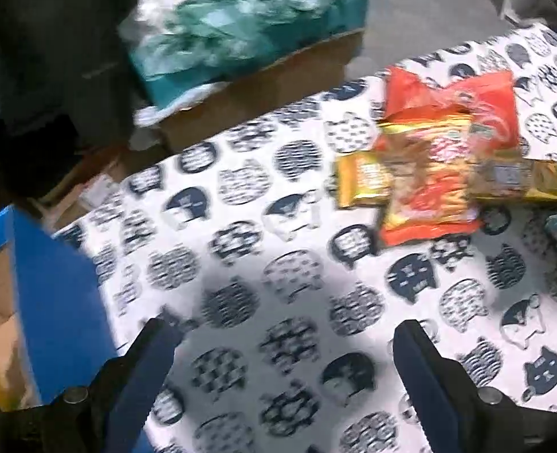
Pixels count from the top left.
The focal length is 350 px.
depth at the cardboard box at [54, 301] (cm)	19
the spot at [361, 16] distance to camera (cm)	46
the spot at [89, 369] depth value (cm)	19
